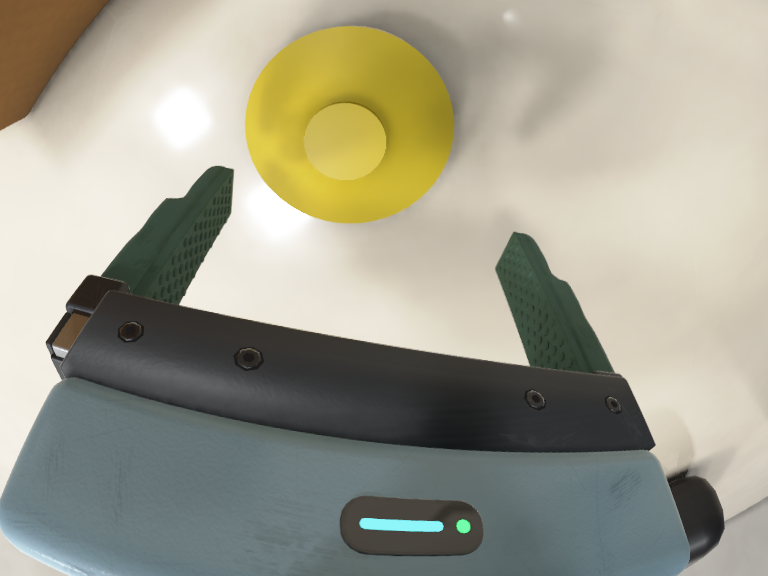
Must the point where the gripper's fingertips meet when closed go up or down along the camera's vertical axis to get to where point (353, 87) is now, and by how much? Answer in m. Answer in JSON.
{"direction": "up", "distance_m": 0.055}

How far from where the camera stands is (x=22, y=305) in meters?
0.276

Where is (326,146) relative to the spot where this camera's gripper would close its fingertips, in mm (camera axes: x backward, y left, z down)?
(-5, 20, -32)

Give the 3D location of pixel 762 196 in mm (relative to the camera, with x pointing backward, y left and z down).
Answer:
(-213, -309, -75)

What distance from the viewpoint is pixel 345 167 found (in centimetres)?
16.2

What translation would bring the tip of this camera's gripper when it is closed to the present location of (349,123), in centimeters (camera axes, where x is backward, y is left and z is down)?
(0.1, 1.0, -4.0)

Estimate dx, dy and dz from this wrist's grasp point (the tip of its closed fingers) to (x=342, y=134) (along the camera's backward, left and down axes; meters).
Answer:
(-0.002, 0.013, -0.036)

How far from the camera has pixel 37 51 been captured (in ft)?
0.393

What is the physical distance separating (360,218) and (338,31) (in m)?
0.091

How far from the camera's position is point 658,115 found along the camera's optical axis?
0.186 metres

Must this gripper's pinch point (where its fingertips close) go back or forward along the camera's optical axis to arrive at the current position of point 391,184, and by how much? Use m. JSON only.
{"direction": "forward", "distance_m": 0.029}

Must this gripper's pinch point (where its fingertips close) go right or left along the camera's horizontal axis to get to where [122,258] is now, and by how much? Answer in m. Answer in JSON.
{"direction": "left", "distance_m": 0.061}

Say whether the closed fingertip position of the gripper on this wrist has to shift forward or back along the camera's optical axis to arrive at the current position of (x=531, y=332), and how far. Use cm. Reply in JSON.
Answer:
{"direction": "back", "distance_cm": 2.5}

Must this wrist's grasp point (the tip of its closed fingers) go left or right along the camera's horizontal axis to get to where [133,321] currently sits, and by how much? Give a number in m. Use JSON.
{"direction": "left", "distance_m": 0.038}

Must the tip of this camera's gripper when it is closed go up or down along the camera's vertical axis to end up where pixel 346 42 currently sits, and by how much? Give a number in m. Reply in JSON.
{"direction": "up", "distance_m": 0.074}

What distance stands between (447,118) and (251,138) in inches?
3.53

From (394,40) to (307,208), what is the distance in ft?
0.295

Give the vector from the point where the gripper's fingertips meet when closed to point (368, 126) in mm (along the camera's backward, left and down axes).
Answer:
(0, 2, -39)

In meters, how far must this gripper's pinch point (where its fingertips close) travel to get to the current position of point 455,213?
0.096

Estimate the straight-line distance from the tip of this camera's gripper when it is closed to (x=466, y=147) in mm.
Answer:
91
